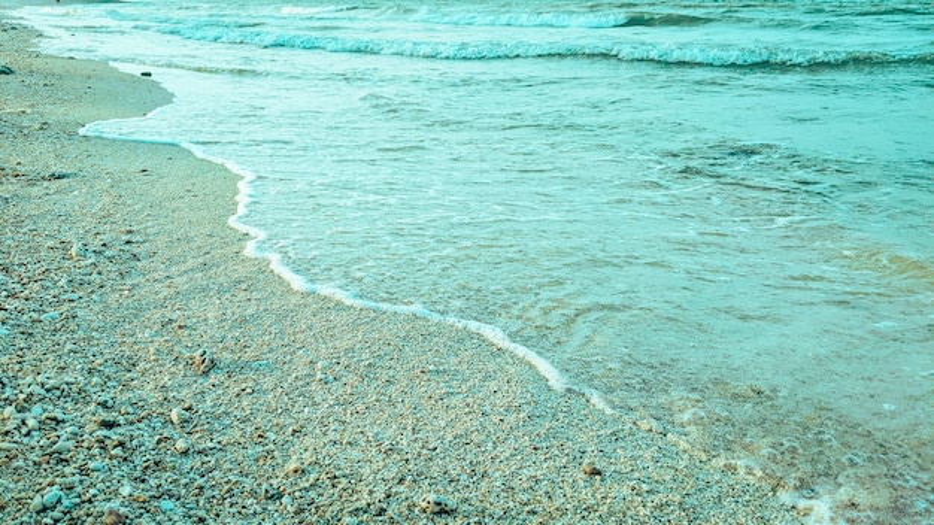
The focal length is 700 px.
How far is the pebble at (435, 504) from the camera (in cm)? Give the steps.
Opposite edges: (419, 505), (457, 505)
Actual size ≈ 12.8 cm
Size in pixels = 457 - 419 = 38 px
Distance = focal length × actual size / size in pixels = 700 × 12.8 / 38 = 235.8 cm
